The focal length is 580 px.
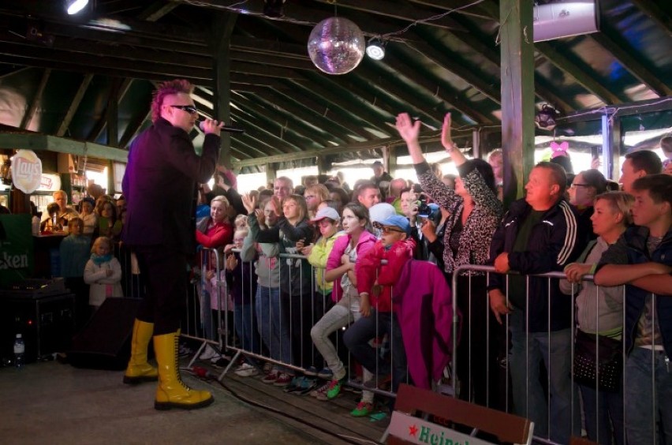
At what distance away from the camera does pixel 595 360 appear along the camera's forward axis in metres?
3.34

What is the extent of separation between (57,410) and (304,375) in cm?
199

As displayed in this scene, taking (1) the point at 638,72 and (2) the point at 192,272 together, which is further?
(1) the point at 638,72

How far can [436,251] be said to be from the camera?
4629mm

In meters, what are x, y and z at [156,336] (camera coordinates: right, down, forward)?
(-1.31, 0.83, 4.26)

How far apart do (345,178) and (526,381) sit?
40.9 feet

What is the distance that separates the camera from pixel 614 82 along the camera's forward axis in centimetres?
966

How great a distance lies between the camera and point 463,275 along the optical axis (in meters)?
4.15

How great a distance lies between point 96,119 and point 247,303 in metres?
13.2

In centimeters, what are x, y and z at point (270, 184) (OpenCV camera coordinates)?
(-125, -72, 1106)

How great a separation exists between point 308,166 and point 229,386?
12.5m

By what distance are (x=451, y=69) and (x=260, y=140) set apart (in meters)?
8.92

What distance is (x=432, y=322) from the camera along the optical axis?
4.17 metres

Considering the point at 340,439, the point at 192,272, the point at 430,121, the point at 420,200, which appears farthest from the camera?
the point at 430,121

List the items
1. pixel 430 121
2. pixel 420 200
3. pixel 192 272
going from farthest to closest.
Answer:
pixel 430 121 > pixel 192 272 > pixel 420 200

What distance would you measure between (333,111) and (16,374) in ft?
33.4

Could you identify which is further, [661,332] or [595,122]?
[595,122]

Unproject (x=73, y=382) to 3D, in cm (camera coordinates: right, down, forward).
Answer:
(-230, 140, 512)

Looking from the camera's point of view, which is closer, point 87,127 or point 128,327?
point 128,327

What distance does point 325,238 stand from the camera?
5043mm

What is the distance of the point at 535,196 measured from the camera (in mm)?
3707

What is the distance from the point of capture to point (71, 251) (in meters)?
7.19

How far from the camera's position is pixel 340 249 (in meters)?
4.73
